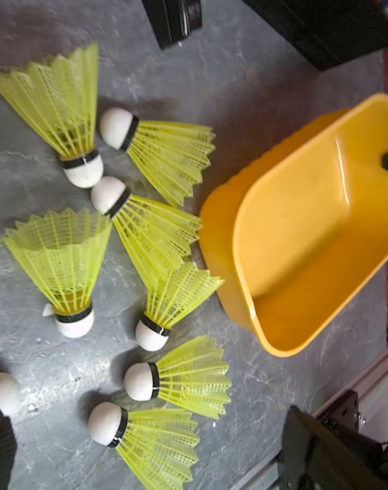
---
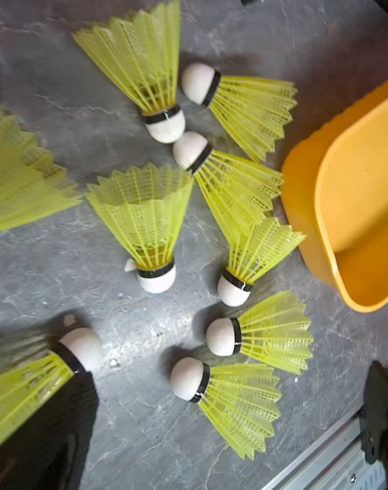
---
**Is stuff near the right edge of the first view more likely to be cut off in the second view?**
yes

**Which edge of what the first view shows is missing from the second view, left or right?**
right

